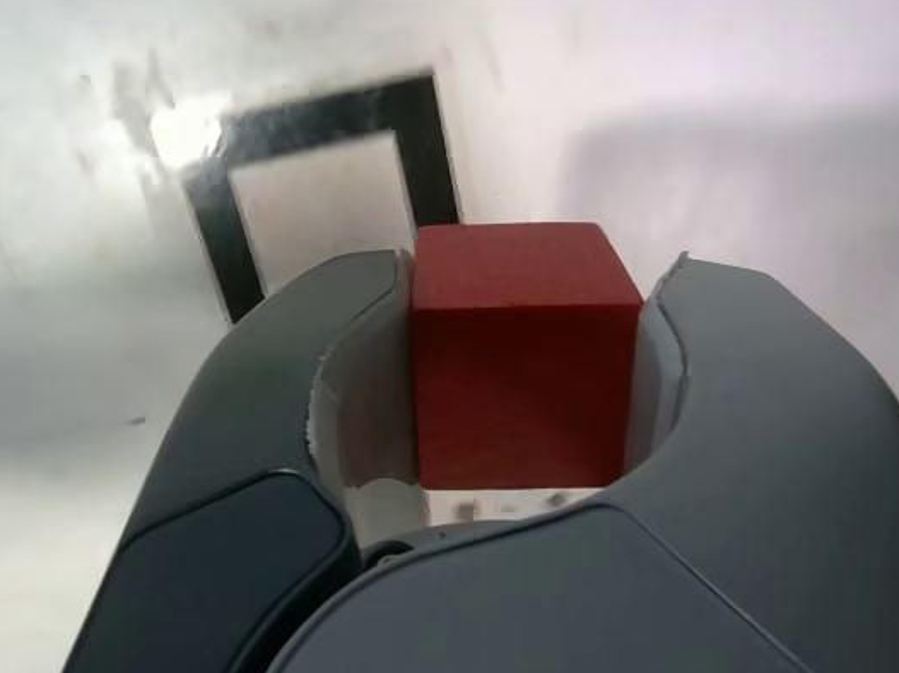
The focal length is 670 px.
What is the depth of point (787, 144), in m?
0.235
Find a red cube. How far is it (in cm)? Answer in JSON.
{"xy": [523, 308], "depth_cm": 10.6}
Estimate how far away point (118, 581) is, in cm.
6.6
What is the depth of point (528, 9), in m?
0.220
